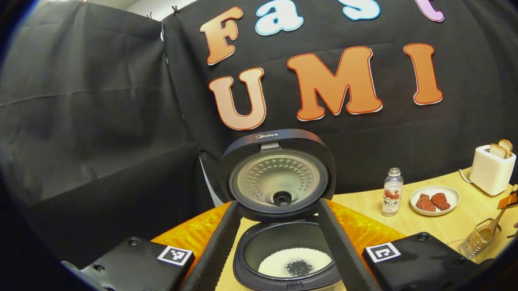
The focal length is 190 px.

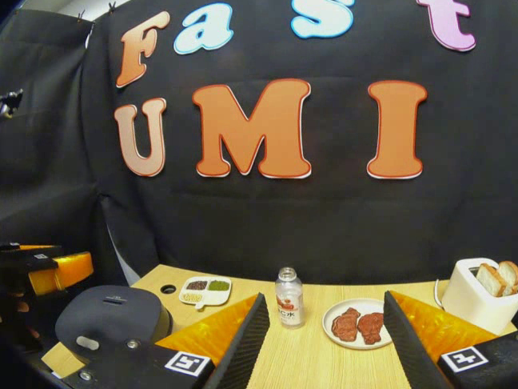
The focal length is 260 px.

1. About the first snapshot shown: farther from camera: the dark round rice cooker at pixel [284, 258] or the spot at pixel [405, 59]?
The spot at pixel [405, 59].
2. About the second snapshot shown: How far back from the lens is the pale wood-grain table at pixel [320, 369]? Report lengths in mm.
400 millimeters.
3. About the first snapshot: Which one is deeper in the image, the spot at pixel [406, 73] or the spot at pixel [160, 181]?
The spot at pixel [160, 181].
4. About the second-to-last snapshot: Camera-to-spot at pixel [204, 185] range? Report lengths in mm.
1123 millimeters.
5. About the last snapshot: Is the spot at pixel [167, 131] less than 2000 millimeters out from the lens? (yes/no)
Yes.
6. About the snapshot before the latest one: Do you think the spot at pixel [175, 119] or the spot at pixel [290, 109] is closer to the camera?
The spot at pixel [290, 109].
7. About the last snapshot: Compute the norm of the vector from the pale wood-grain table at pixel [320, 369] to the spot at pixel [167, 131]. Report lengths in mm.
844 millimeters.
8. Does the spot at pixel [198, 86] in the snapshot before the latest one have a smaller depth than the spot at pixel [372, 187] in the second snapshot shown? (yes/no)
No.
